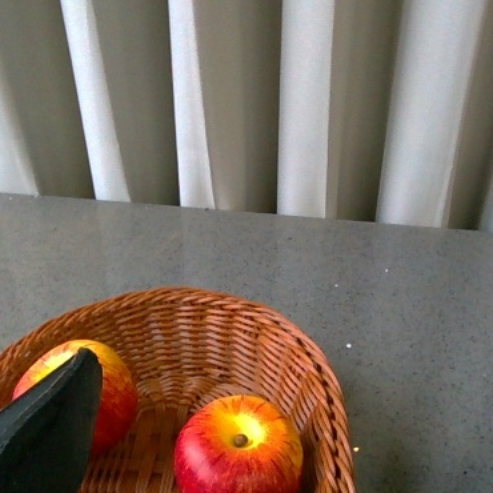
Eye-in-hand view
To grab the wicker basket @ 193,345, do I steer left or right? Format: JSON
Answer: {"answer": "left"}
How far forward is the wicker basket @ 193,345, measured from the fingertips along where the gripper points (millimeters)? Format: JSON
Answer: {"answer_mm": 252}
